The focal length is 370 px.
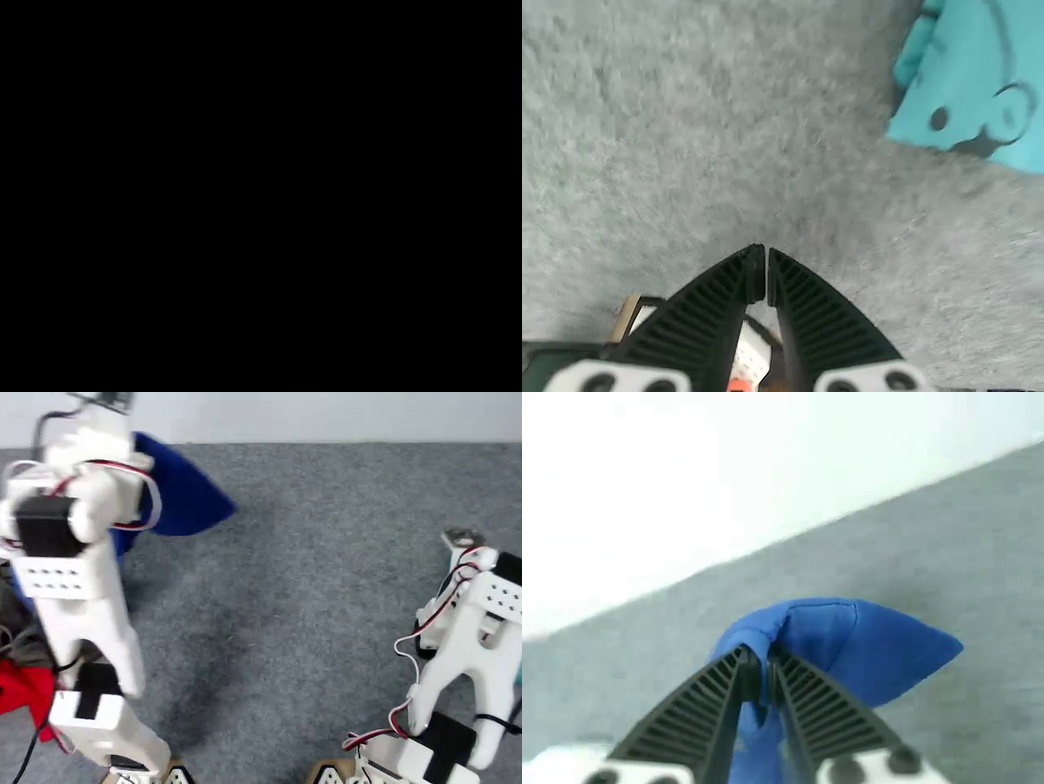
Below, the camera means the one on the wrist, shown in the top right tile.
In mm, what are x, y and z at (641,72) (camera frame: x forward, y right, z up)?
(183, -74, 61)

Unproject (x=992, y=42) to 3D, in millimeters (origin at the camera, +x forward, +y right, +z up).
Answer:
(149, 81, 62)

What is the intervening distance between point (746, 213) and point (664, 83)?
8.3 cm

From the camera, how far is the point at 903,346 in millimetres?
266

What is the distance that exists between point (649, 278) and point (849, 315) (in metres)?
0.188

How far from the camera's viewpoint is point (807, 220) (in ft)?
0.716

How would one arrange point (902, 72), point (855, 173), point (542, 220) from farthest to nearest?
point (542, 220) > point (855, 173) > point (902, 72)

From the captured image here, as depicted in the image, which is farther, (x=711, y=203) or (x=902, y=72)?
(x=711, y=203)

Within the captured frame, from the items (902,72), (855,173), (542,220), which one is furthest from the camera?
(542,220)

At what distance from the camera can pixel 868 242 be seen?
0.733 ft

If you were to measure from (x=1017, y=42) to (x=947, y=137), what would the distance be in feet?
0.150

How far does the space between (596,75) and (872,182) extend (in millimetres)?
153

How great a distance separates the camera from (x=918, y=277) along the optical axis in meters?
0.234

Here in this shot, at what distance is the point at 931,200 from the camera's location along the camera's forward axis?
20.7 cm

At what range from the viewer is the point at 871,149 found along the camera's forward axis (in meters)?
0.195

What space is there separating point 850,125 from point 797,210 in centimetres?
5.8

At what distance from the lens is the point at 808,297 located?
106mm

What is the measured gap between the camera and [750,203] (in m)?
0.215

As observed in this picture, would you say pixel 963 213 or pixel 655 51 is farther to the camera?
pixel 963 213

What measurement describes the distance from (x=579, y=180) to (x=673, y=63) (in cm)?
9.3

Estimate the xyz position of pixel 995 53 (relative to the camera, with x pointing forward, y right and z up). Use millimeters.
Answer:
(152, 84, 59)

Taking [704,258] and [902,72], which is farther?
[704,258]

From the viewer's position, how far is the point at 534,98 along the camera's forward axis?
19.2 centimetres
